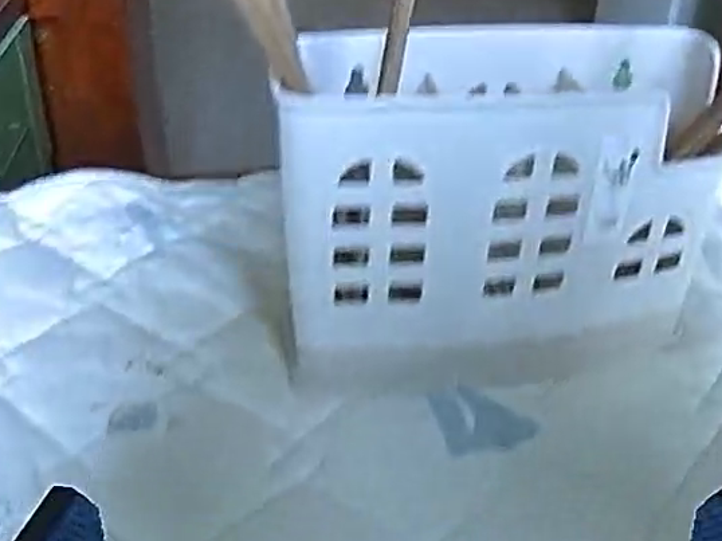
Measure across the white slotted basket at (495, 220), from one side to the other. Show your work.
Actual size ≈ 15.8 cm
Opposite edges: (496, 27), (504, 380)
Size in pixels = √((504 - 496)² + (380 - 27)²) = 353 px
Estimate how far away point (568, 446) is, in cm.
34.6
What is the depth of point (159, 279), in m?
0.429
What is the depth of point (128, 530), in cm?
30.2
